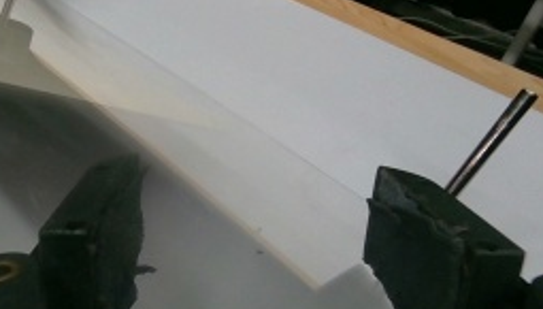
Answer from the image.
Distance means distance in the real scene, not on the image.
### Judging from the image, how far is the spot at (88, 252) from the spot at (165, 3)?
30.2 centimeters

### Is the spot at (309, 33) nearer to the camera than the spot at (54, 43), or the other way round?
the spot at (54, 43)

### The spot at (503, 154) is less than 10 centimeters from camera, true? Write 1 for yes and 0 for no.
0

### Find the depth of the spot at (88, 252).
6.8 centimeters

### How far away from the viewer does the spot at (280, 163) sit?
22.1 centimeters

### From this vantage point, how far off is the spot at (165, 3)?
33.8 centimeters

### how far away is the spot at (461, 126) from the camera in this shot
27.2 centimeters

